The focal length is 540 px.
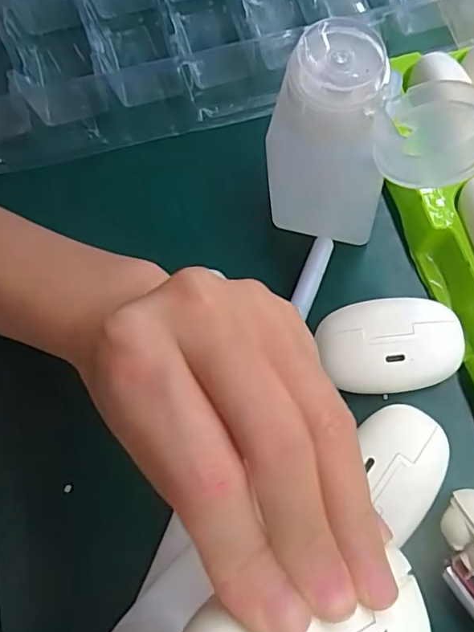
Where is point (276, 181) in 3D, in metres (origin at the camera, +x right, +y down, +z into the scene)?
(0.021, -0.063, 0.243)

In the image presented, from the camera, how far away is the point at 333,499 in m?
0.127

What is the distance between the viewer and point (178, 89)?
317 millimetres

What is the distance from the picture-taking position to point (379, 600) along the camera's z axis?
129 mm

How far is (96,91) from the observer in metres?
0.300

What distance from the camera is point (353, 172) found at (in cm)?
21.5

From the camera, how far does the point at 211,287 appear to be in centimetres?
13.7

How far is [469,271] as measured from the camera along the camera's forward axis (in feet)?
0.784

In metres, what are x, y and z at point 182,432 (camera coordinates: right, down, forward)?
(-0.009, 0.024, 0.120)

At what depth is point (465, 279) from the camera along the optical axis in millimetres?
242

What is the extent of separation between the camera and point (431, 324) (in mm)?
234

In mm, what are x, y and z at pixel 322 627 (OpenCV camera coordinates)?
(21, 70, 124)
